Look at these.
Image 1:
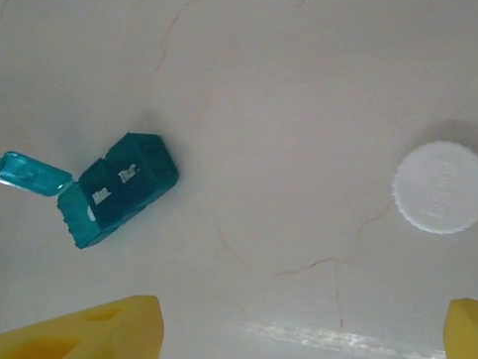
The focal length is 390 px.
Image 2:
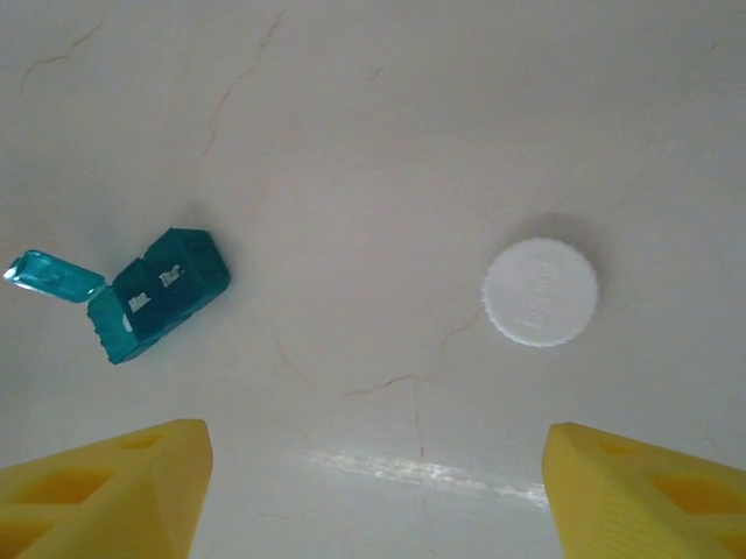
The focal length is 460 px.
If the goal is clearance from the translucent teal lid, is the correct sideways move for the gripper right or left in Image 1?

Right.

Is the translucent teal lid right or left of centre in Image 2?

Left.

